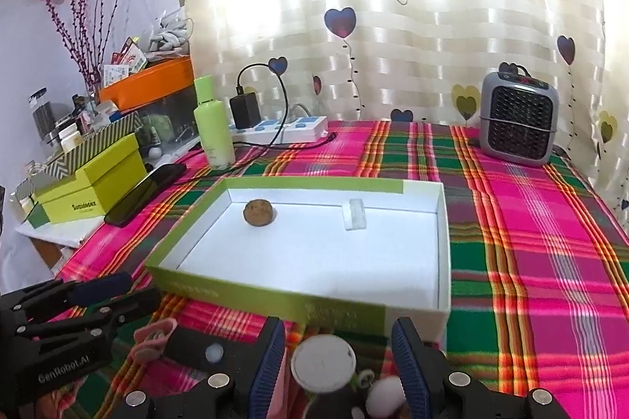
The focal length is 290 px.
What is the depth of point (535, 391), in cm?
6.3
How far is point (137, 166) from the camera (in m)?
0.451
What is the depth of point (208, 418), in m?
0.060
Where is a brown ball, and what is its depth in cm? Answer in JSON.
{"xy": [258, 213], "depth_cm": 27.5}
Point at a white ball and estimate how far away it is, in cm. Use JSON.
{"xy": [385, 397], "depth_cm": 13.4}
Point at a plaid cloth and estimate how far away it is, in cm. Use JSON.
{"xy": [558, 306], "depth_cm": 17.4}
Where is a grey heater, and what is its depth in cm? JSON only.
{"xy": [519, 104], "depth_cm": 29.6}
